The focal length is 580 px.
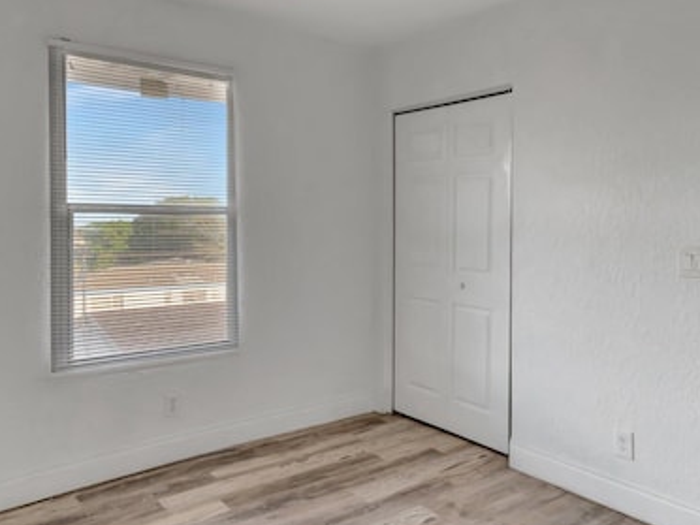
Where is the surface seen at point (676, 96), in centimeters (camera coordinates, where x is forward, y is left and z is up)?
(243, -138, 70)

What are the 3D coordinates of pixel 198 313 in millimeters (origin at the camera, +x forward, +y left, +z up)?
(3232, 849, -279)

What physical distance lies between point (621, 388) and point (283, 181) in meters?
2.12

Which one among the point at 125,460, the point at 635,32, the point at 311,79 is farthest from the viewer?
the point at 311,79

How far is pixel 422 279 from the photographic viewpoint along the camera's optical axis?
3.78m

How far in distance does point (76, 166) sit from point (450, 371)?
2428 mm

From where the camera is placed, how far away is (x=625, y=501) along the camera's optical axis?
2698 mm

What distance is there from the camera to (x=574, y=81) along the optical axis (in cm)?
278

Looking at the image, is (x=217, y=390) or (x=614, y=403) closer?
(x=614, y=403)

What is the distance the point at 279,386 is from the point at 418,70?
2160mm

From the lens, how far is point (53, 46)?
2.66 meters

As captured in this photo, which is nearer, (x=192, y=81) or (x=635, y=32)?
(x=635, y=32)

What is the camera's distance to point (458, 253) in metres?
3.53

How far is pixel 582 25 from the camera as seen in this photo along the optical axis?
8.97ft

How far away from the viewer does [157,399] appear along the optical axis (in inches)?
122

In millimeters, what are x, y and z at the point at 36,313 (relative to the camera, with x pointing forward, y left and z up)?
(2685, 1464, -234)

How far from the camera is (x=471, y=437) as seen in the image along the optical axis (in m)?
3.52

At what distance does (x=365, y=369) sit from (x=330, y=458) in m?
0.86

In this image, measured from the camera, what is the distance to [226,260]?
3.33 meters

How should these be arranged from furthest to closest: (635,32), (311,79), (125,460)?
1. (311,79)
2. (125,460)
3. (635,32)

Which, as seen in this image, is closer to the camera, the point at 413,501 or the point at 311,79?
the point at 413,501

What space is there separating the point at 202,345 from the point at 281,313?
526 mm

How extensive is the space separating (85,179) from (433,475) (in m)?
2.32
